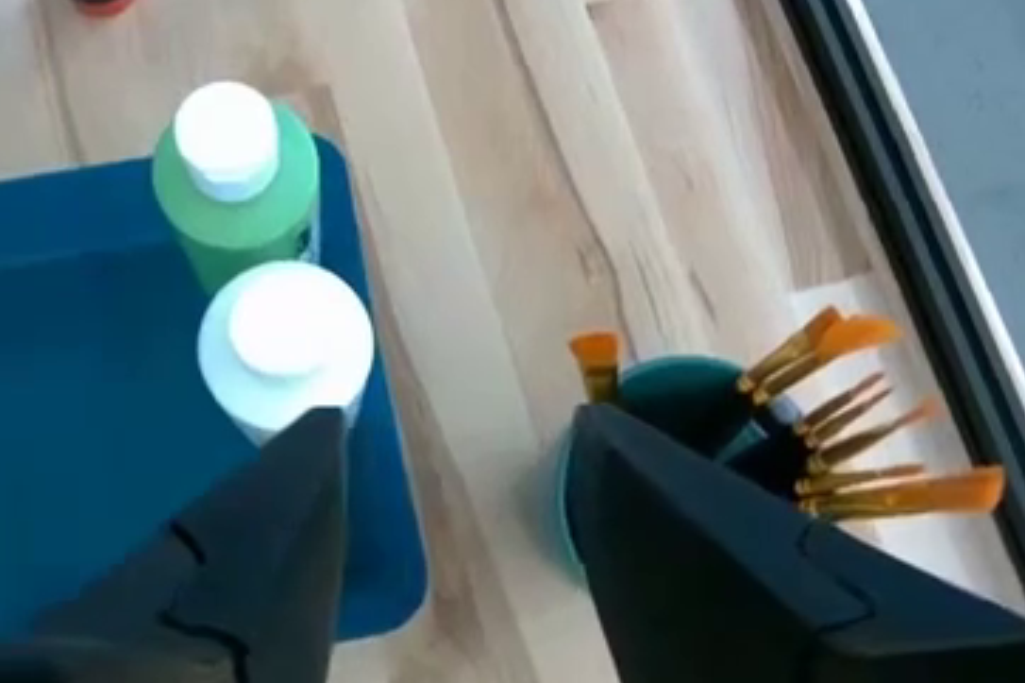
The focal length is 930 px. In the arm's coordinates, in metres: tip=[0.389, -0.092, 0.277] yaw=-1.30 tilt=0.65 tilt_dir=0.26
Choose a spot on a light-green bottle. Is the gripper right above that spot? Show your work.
Light-green bottle: at (242, 177)
Where the gripper would land: (416, 533)
Gap right in the image: about -0.050 m
Gap up in the image: about 0.088 m
Image right, in the arm's axes = (cos(yaw), sin(yaw)) = (cos(-1.30), sin(-1.30)) = (0.267, -0.964)
Image up, in the arm's axes = (-sin(yaw), cos(yaw)) = (0.964, 0.267)
Move = gap right * image right + gap up * image up = -0.050 * (0.267, -0.964) + 0.088 * (0.964, 0.267) = (0.071, 0.072) m
Goal = tip + move = (0.389, -0.092) + (0.071, 0.072) = (0.460, -0.020) m
Distance to move = sqrt(0.071^2 + 0.072^2) = 0.101 m
Lined up (within 0.02 m)? 0.101 >= 0.02, so no
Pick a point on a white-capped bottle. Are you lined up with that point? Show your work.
White-capped bottle: at (290, 347)
Where the gripper would land: (416, 533)
Gap right in the image: about -0.035 m
Gap up in the image: about 0.041 m
Image right, in the arm's axes = (cos(yaw), sin(yaw)) = (cos(-1.30), sin(-1.30)) = (0.267, -0.964)
Image up, in the arm's axes = (-sin(yaw), cos(yaw)) = (0.964, 0.267)
Move = gap right * image right + gap up * image up = -0.035 * (0.267, -0.964) + 0.041 * (0.964, 0.267) = (0.030, 0.045) m
Goal = tip + move = (0.389, -0.092) + (0.030, 0.045) = (0.419, -0.047) m
Distance to move = sqrt(0.030^2 + 0.045^2) = 0.054 m
Lined up (within 0.02 m)? 0.054 >= 0.02, so no
